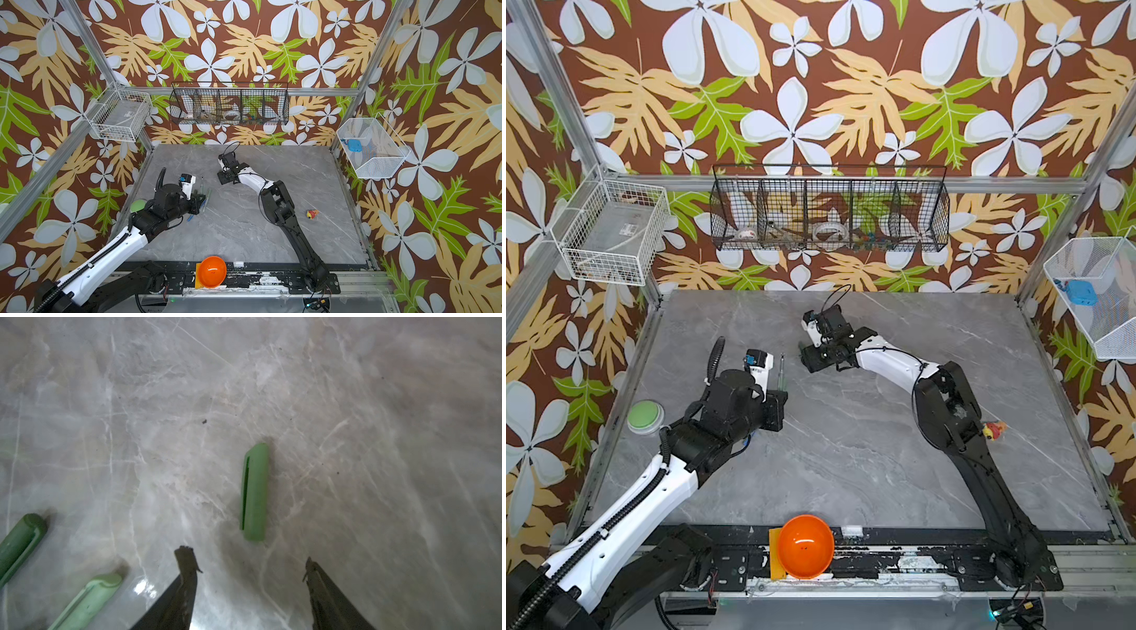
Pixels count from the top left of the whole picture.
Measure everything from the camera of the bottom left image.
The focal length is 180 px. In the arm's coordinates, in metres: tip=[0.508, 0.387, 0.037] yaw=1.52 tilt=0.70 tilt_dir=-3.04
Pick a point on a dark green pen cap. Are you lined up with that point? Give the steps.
Dark green pen cap: at (255, 493)
Going straight down, the gripper lands at: (252, 563)
Gap right in the picture ~ 0.003 m
Gap up in the picture ~ 0.041 m
Picture right, in the arm's axes = (cos(yaw), sin(yaw)) = (cos(1.52), sin(1.52)) = (0.051, 0.999)
Picture up, in the arm's axes = (-sin(yaw), cos(yaw)) = (-0.999, 0.051)
Move = gap right * picture right + gap up * picture up = 0.003 * (0.051, 0.999) + 0.041 * (-0.999, 0.051) = (-0.041, 0.005) m
Goal = tip + move = (0.508, 0.387) + (-0.041, 0.005) = (0.467, 0.392) m
Distance to move = sqrt((-0.041)**2 + 0.005**2) = 0.041 m
Lined up (within 0.02 m)? 0.041 >= 0.02, so no
